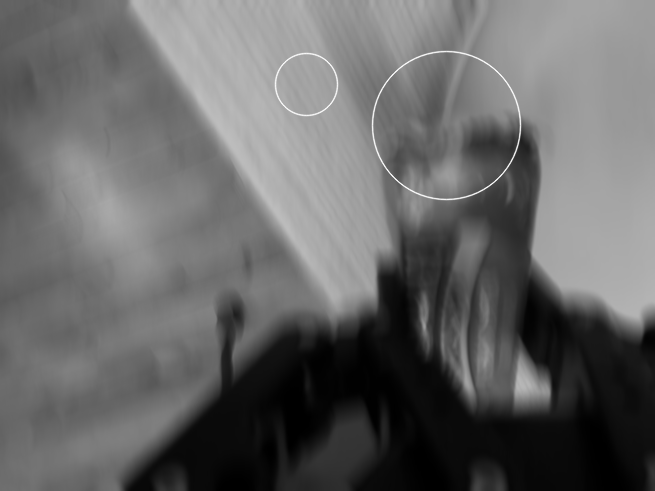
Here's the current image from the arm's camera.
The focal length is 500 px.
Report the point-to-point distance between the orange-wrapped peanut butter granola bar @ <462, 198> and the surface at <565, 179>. 3.9 inches
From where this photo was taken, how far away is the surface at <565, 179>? 7.6 inches
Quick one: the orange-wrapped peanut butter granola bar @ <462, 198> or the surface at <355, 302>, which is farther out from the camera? the surface at <355, 302>
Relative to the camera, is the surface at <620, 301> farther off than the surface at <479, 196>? yep
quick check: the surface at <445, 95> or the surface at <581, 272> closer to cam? the surface at <445, 95>
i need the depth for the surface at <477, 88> 6.9 inches
